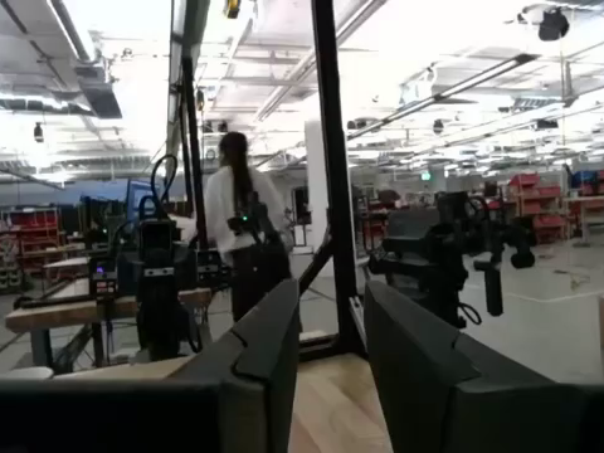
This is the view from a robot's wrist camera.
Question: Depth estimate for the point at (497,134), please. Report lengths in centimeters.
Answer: ~509.2 cm

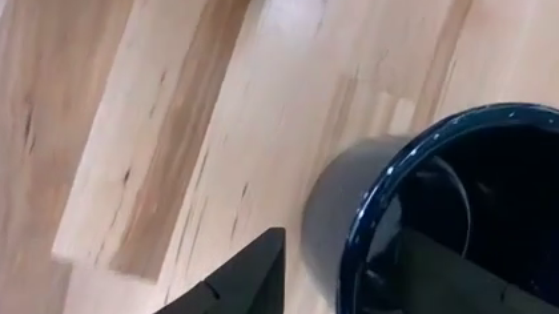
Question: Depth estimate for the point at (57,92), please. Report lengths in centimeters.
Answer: ~18.1 cm

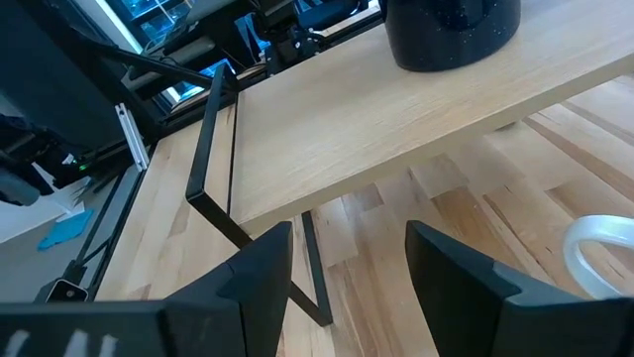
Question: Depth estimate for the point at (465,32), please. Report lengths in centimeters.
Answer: ~20.1 cm

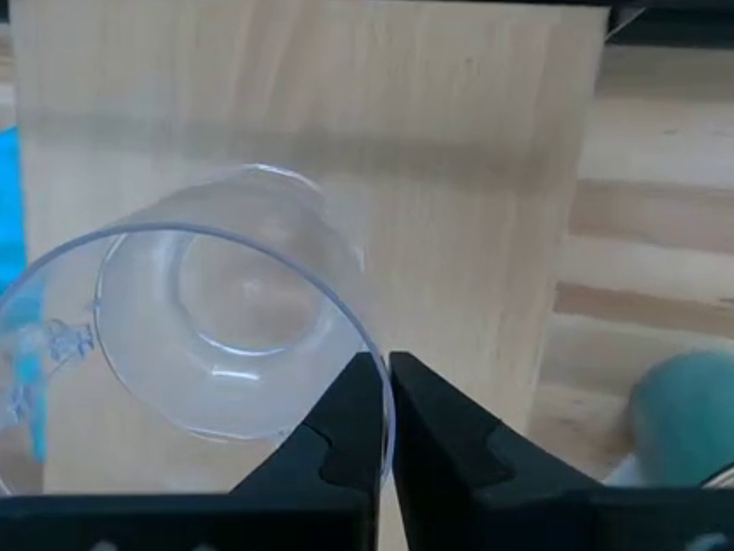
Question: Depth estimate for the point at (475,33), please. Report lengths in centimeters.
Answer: ~15.9 cm

